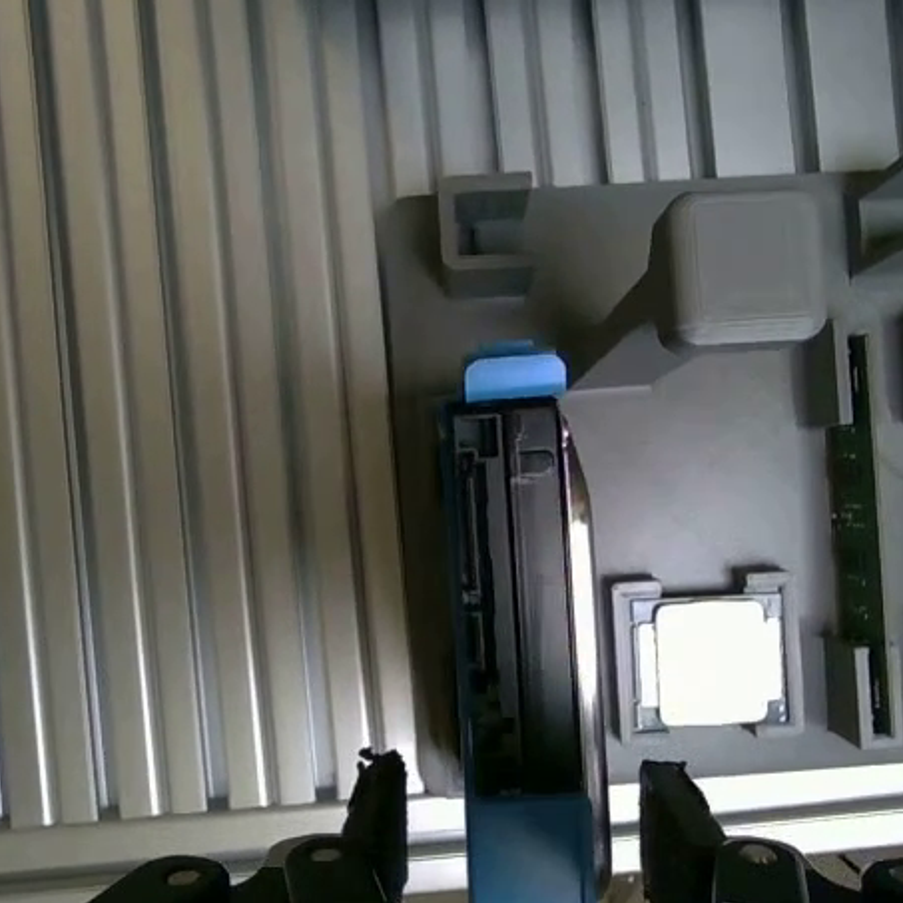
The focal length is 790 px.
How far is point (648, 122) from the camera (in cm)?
28.5
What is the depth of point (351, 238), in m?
0.28
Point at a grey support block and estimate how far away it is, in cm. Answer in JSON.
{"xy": [485, 264], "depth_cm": 24.4}
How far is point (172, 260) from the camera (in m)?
0.28
